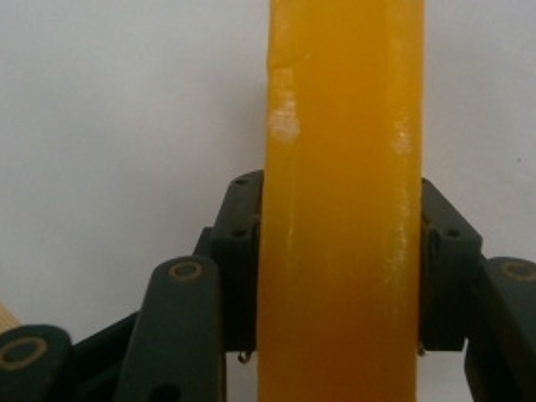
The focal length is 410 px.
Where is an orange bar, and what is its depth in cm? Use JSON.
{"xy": [340, 195], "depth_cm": 7.5}
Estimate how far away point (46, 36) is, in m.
0.141
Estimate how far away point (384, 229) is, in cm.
7.5
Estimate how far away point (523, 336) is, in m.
0.056
